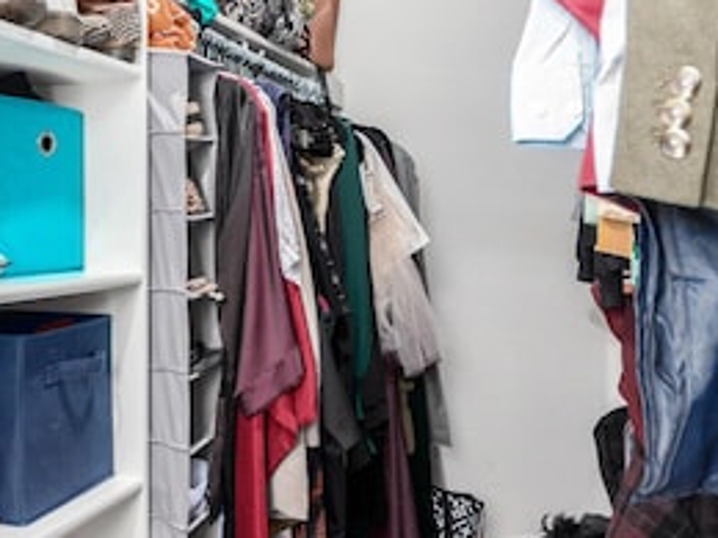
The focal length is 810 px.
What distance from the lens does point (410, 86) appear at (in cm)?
286

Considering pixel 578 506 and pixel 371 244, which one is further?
pixel 578 506

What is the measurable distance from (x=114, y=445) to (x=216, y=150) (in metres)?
0.59

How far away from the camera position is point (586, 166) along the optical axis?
2.36ft

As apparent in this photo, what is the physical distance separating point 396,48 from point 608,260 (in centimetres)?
123

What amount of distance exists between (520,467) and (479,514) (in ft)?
0.90

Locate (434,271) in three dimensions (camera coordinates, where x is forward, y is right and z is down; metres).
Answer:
(2.96, 0.25, 0.00)

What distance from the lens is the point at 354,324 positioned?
194 centimetres

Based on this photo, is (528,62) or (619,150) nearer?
(619,150)

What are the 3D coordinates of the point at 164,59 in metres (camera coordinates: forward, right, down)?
(1.36, -0.34, -0.37)

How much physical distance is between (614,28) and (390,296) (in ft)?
5.95

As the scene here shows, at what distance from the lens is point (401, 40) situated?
111 inches

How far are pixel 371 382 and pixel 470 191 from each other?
3.60 feet

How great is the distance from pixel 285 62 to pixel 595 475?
193 centimetres

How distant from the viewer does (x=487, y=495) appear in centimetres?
305

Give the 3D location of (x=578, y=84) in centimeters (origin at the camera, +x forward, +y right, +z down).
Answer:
(74, 19, -16)

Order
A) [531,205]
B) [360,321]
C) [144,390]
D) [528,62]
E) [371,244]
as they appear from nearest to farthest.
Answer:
[528,62] < [144,390] < [360,321] < [371,244] < [531,205]

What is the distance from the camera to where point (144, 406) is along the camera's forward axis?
1.35 meters

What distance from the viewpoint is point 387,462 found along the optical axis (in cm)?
234

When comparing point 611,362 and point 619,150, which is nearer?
point 619,150

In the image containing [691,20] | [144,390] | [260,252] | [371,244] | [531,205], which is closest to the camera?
[691,20]

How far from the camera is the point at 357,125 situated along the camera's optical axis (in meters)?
2.59

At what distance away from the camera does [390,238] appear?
2393 millimetres
